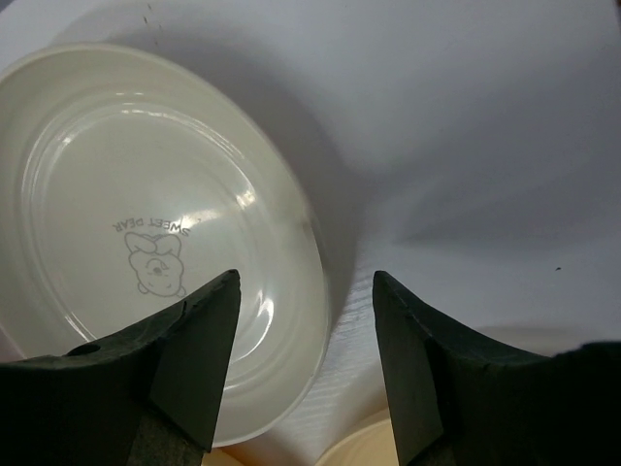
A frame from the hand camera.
distance gripper fingertips→the yellow plate seen at (359, 448) in cm? Reply in plain English.
Answer: Distance from the fingertips to the yellow plate seen at (359, 448): 10.8 cm.
